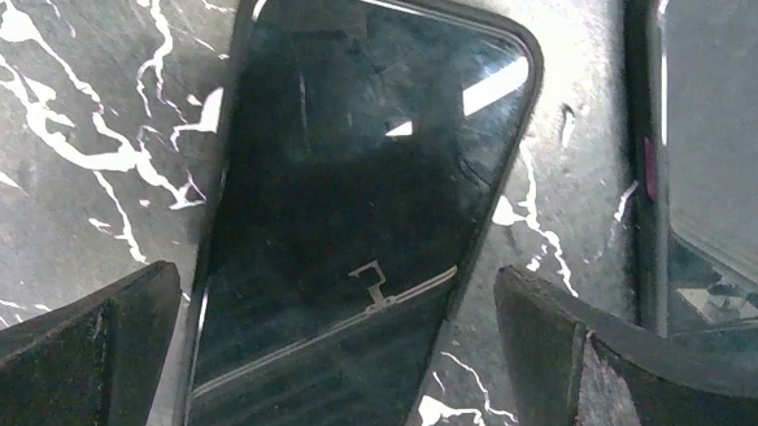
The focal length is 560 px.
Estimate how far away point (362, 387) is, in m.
0.185
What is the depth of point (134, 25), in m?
0.134
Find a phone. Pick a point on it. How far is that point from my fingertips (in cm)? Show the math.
Where the fingertips would meet: at (334, 276), depth ≈ 14.9 cm
Phone: at (384, 87), depth ≈ 14.4 cm
Forward = object depth − fingertip depth = 14.4 − 14.9 = -0.5 cm
Right of the fingertips ≈ 1.3 cm
Down from the fingertips ≈ -4.9 cm
Total distance = √(forward² + right² + down²) = √((-0.5)² + 1.3² + (-4.9)²) = 5.1 cm
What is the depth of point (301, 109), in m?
0.144
